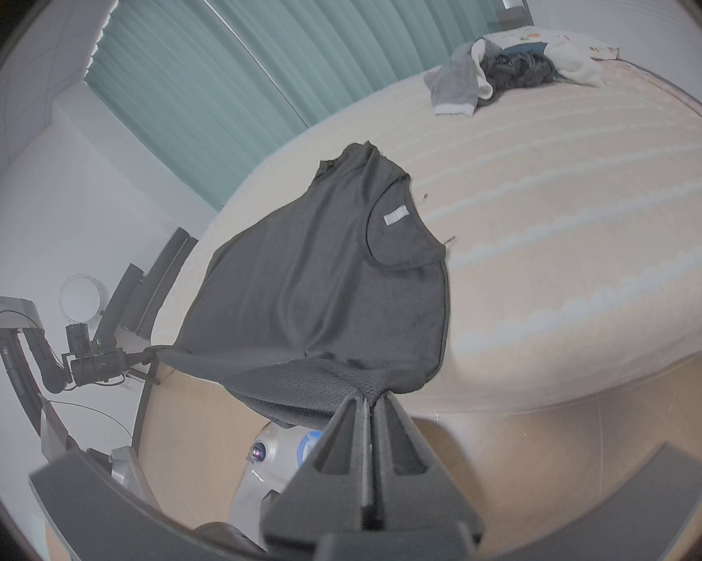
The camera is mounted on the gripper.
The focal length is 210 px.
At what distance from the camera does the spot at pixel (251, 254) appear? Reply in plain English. The estimated depth of the spot at pixel (251, 254) from the camera is 44.4 centimeters.
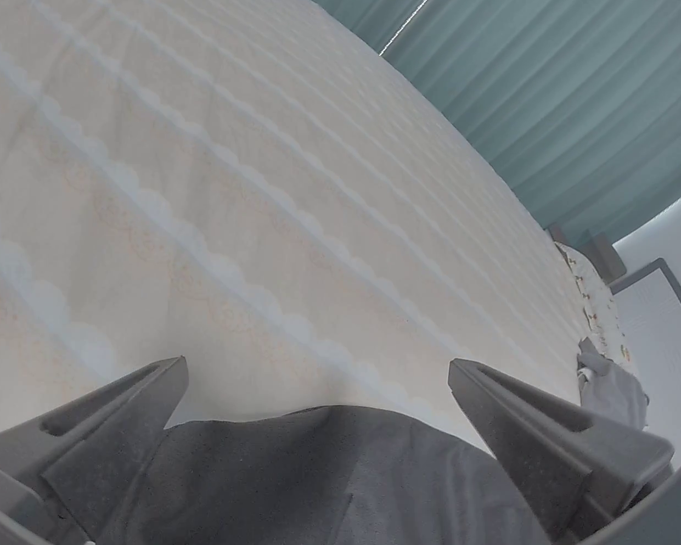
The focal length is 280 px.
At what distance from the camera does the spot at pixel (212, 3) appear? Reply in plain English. The estimated depth of the spot at pixel (212, 3) from the camera is 30.8 centimeters.
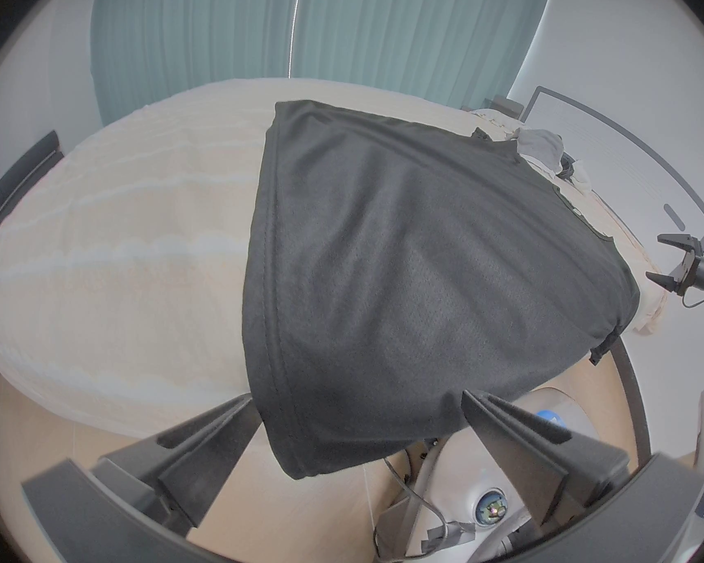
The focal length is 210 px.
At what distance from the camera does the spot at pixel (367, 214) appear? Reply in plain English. The estimated depth of the spot at pixel (367, 214) from the camera is 12.6 centimeters.
